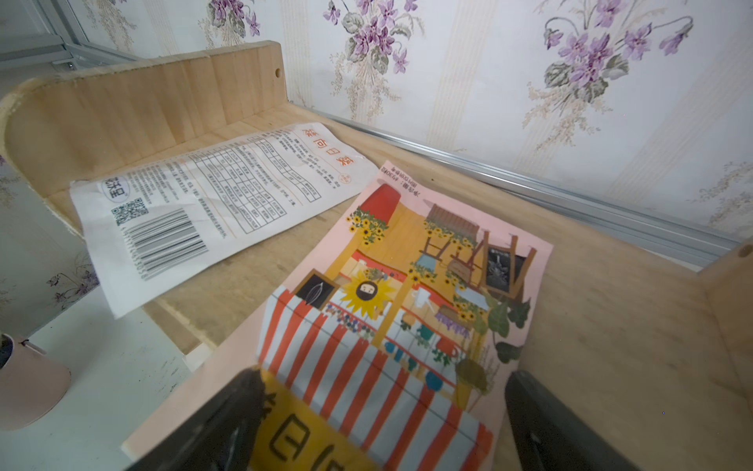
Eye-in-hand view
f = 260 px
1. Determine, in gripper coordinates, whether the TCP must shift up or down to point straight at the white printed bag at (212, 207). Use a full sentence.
To aim directly at the white printed bag at (212, 207), the end effector must shift, in its own frame, up.
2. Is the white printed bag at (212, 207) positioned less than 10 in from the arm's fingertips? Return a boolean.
True
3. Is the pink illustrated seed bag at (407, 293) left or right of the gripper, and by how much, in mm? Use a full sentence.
The TCP must translate sideways to align with the pink illustrated seed bag at (407, 293), by 14 mm to the right.
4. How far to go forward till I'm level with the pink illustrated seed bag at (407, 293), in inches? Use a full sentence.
The pink illustrated seed bag at (407, 293) lies ahead of the gripper tips, along the gripper axis, by 2.0 in.
